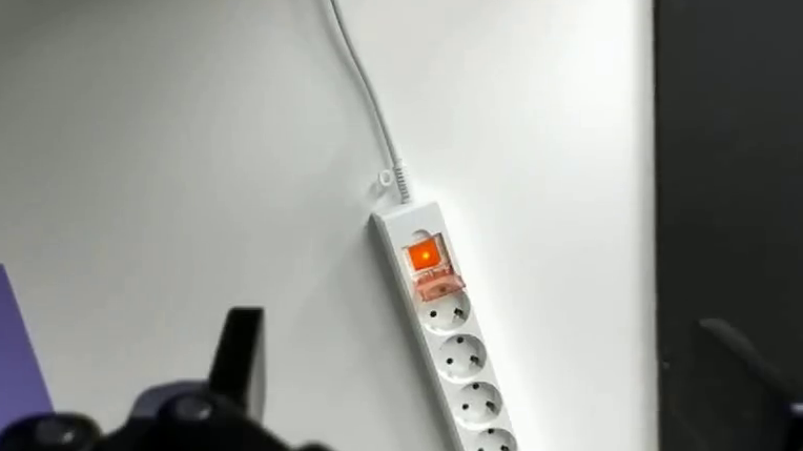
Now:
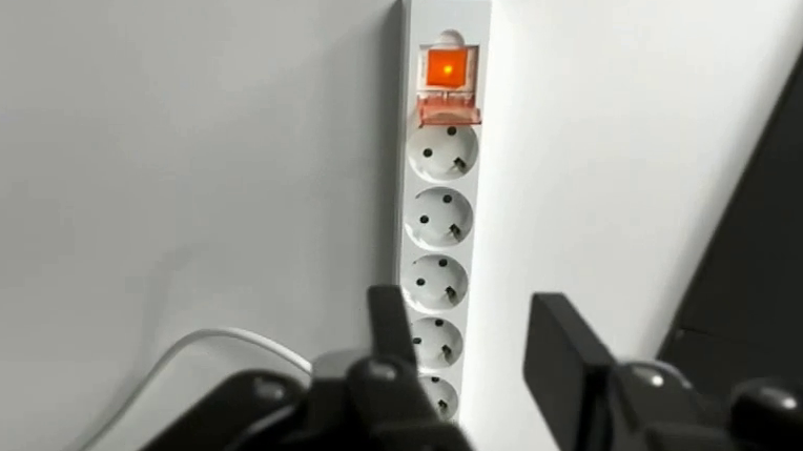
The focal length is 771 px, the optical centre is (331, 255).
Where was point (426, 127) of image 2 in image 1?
[428, 301]
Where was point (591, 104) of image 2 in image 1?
[531, 234]
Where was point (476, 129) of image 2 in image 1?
[463, 289]
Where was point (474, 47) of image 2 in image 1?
[438, 235]
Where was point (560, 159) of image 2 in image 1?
[526, 279]
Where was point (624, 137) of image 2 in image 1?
[564, 247]
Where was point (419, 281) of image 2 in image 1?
[464, 406]
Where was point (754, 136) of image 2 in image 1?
[651, 211]
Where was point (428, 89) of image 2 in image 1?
[417, 273]
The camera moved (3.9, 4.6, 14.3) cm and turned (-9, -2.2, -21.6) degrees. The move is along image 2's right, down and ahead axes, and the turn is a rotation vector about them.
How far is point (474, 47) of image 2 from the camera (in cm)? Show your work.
In image 1: (438, 235)
Lens distortion: small
Without the rotation = (438, 235) rotated by (9, 2.2, 21.6) degrees = (492, 162)
Shift in y = 162 - 47 = 115 px
Pixels from centre = 162 - 255 = -93 px
Depth = (focal length * move down - pixels from centre * move ahead) / shift = (771 * 4.6 - (-93) * 14.3) / 115 = (3546.6 - (-1329.9)) / 115 = 4876.5 / 115 = 42.4 cm
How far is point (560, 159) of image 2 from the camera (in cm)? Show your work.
In image 1: (526, 279)
Lens distortion: small
Without the rotation = (526, 279) rotated by (9, 2.2, 21.6) degrees = (557, 237)
Shift in y = 237 - 159 = 78 px
Pixels from centre = 237 - 255 = -18 px
Depth = (focal length * move down - pixels from centre * move ahead) / shift = (771 * 4.6 - (-18) * 14.3) / 78 = (3546.6 - (-257.4)) / 78 = 3804 / 78 = 48.8 cm
